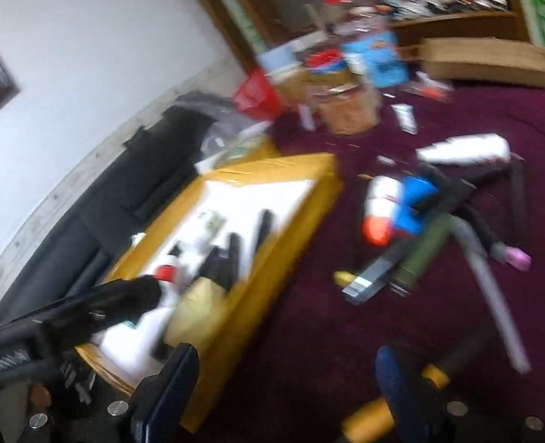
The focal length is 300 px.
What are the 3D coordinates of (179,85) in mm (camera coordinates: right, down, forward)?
(-537, -812, 1564)

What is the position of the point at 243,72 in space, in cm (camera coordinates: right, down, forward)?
(-19.5, -100.5, 182.3)

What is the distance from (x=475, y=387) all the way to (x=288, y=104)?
1.746ft

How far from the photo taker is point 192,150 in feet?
4.546

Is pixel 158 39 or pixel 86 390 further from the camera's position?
pixel 158 39

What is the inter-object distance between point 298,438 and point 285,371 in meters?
0.053

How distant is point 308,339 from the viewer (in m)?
0.210

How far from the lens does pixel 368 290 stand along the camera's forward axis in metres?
0.212

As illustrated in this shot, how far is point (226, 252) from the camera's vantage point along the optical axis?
1.043ft

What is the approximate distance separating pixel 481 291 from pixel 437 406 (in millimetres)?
146

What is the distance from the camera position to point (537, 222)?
177 mm

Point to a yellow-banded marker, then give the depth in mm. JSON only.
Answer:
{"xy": [369, 423], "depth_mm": 131}

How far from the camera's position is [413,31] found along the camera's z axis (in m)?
0.915

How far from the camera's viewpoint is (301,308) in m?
0.235

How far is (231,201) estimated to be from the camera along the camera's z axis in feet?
1.403

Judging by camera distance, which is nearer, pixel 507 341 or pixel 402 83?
pixel 507 341

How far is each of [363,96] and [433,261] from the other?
29.8 cm

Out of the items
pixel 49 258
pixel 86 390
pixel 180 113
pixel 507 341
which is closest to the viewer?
pixel 507 341
